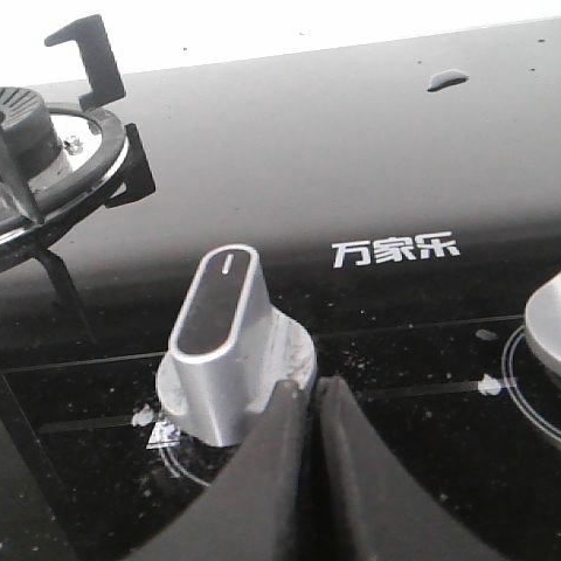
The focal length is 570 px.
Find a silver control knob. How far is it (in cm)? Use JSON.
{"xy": [234, 345], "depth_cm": 13.0}
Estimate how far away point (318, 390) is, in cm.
10.0
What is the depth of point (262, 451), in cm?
7.5
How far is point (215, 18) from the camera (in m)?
0.524
